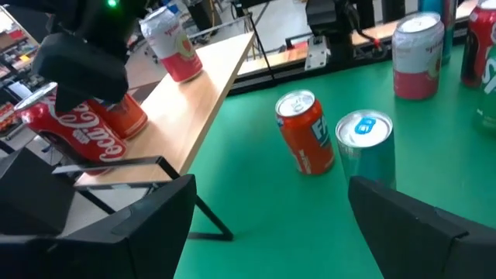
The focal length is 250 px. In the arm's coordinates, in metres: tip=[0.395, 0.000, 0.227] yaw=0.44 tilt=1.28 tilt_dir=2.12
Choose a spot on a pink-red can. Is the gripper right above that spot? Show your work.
Pink-red can: pixel (172, 47)
Where the gripper would land: below the picture
Error right in the picture ≈ -0.154 m
Error up in the picture ≈ 0.365 m
Picture right, in the arm's axes = (cos(yaw), sin(yaw)) = (cos(0.44), sin(0.44)) = (0.905, 0.426)
Picture up, in the arm's axes = (-sin(yaw), cos(yaw)) = (-0.426, 0.905)
Move = error right * picture right + error up * picture up = -0.154 * (0.905, 0.426) + 0.365 * (-0.426, 0.905) = (-0.295, 0.265) m
Target = tip + move = (0.395, 0.000) + (-0.295, 0.265) = (0.100, 0.265) m
Distance to move = sqrt((-0.295)^2 + 0.265^2) = 0.397 m
Lined up (within 0.02 m)? 0.397 >= 0.02, so no
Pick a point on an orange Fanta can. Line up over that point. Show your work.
Orange Fanta can: pixel (305, 132)
Where the gripper would land: below the picture
Error right in the picture ≈ 0.018 m
Error up in the picture ≈ 0.196 m
Picture right, in the arm's axes = (cos(yaw), sin(yaw)) = (cos(0.44), sin(0.44)) = (0.905, 0.426)
Picture up, in the arm's axes = (-sin(yaw), cos(yaw)) = (-0.426, 0.905)
Move = error right * picture right + error up * picture up = 0.018 * (0.905, 0.426) + 0.196 * (-0.426, 0.905) = (-0.067, 0.185) m
Target = tip + move = (0.395, 0.000) + (-0.067, 0.185) = (0.328, 0.185) m
Distance to move = sqrt((-0.067)^2 + 0.185^2) = 0.197 m
Lined up already (within 0.02 m)? 0.197 >= 0.02, so no
